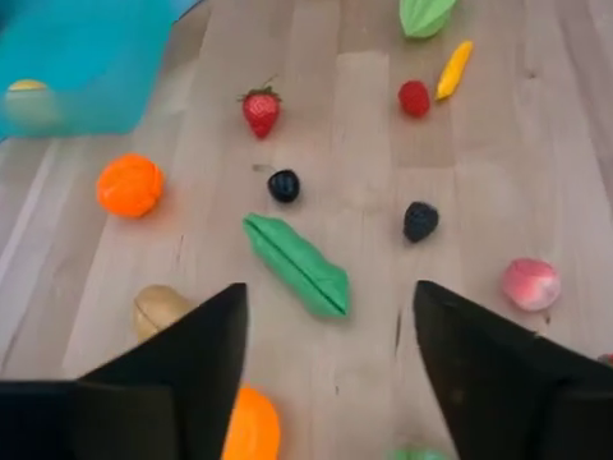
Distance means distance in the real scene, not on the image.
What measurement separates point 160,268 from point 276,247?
0.329 feet

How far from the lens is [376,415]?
9.15 inches

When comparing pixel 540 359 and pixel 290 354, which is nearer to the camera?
pixel 540 359

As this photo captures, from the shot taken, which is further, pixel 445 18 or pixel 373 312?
pixel 445 18

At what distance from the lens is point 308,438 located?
0.230 m

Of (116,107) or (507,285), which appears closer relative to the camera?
(507,285)

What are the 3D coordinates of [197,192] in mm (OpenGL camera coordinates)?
(-90, 31, -336)

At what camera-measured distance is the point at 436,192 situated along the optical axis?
30.1 cm

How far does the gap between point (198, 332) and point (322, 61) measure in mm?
351

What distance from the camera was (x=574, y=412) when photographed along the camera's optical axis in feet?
0.175

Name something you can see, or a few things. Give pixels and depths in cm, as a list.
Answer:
- strawberry [261, 109]: 33.2 cm
- green pod [298, 266]: 26.3 cm

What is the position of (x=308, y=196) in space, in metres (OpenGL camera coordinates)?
(0.001, 0.026, -0.316)

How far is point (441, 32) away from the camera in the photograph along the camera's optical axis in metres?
0.372

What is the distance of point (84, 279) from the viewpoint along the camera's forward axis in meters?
0.306

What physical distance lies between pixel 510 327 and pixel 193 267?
0.254 m

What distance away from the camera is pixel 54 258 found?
32.1 centimetres

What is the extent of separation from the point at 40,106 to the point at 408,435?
385 millimetres

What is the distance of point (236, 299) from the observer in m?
0.095
